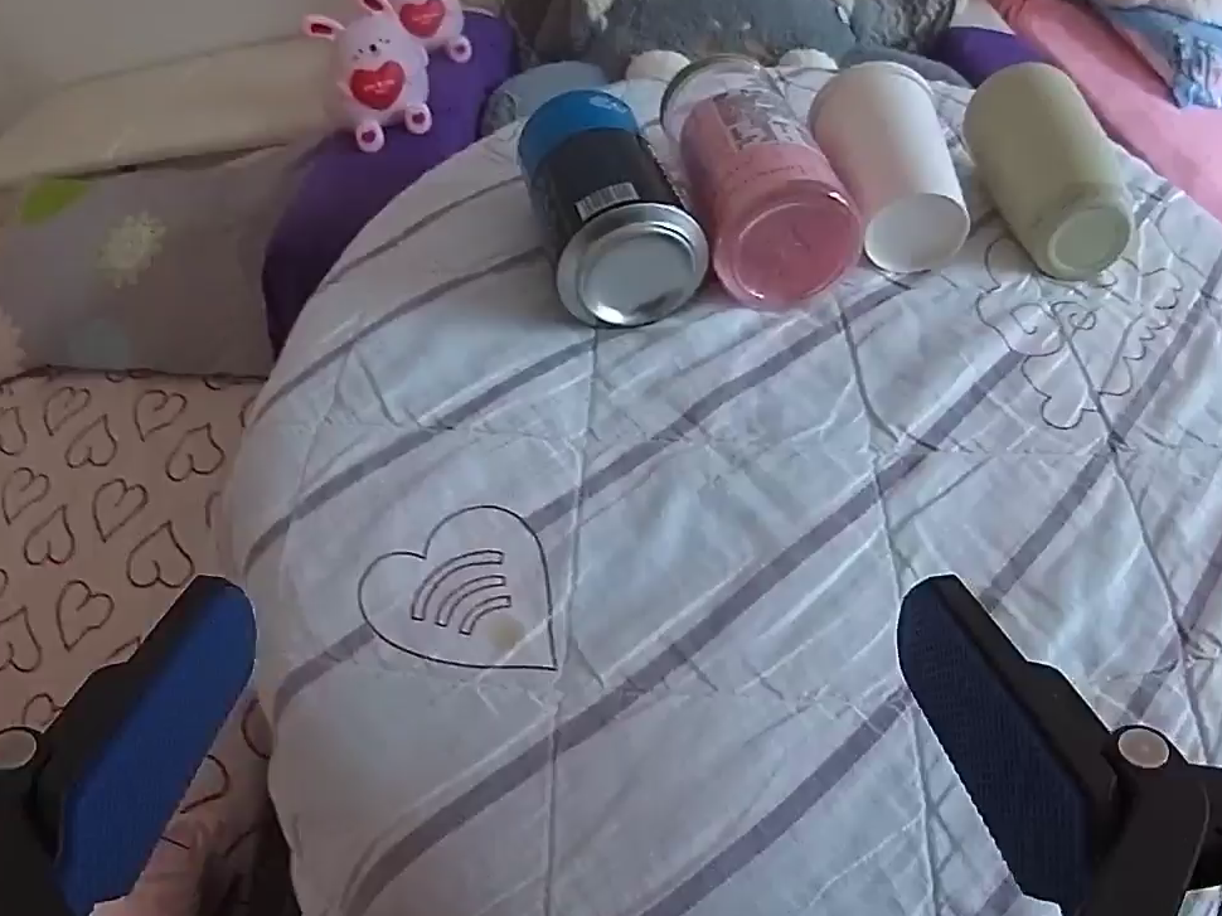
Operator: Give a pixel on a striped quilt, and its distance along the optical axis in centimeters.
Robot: (x=716, y=539), 26 cm
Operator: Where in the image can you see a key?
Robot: I can't tell, because I don't see any key.
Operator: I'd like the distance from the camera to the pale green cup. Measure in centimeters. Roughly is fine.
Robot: 31 cm
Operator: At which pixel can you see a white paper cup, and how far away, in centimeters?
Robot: (x=898, y=174), 33 cm
